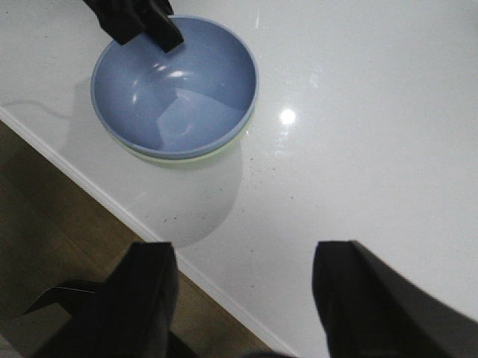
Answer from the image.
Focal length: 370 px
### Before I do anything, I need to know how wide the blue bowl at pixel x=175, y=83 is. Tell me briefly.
Something like 13.2 cm.

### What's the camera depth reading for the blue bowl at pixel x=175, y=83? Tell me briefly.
Maybe 35.9 cm.

